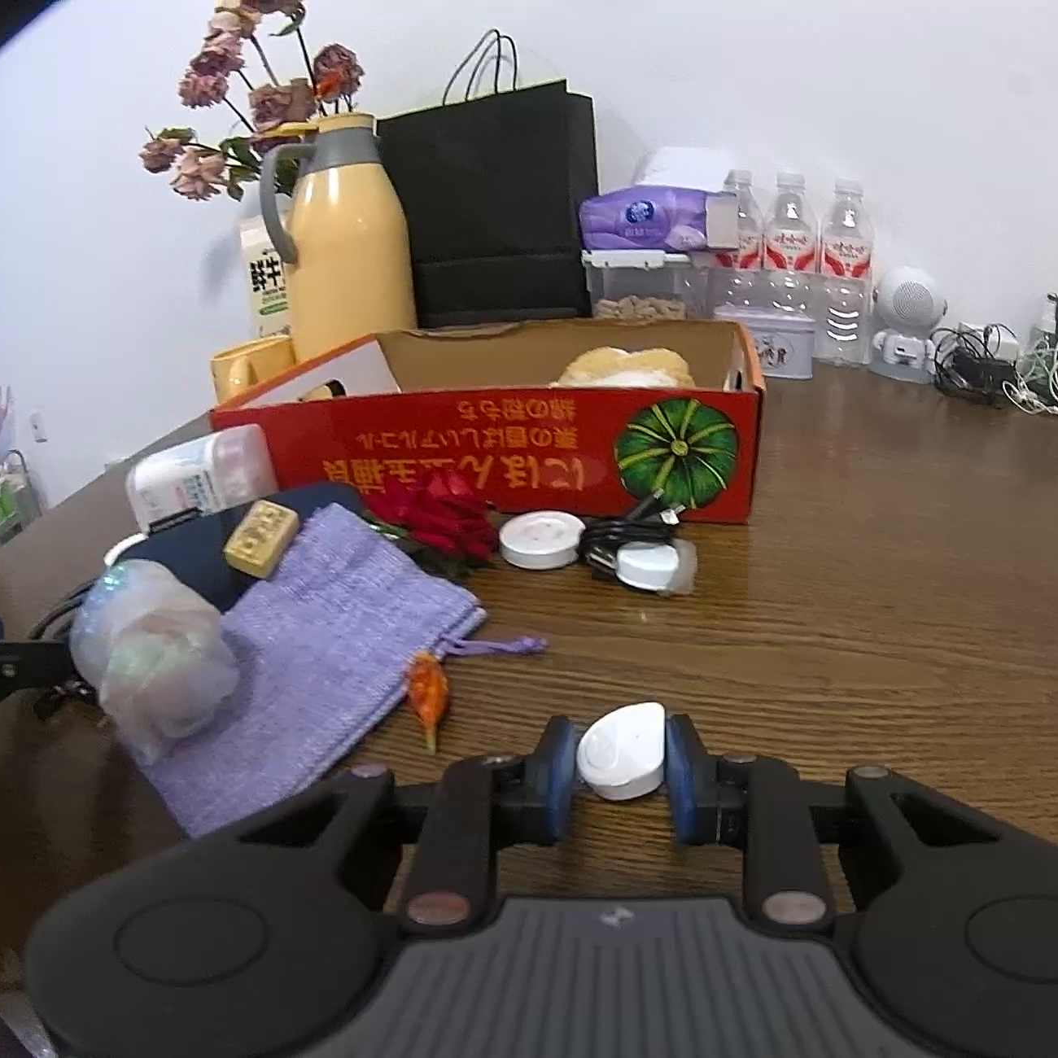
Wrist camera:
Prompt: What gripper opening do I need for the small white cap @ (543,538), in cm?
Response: Approximately 3.7cm.

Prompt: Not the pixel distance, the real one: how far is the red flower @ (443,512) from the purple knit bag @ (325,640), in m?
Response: Approximately 0.077m.

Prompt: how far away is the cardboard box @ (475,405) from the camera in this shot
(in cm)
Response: Approximately 28.3cm.

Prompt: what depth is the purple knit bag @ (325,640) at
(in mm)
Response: Approximately 214mm.

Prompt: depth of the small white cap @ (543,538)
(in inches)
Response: Approximately 11.0in.

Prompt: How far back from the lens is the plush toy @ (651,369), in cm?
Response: Approximately 37.1cm.

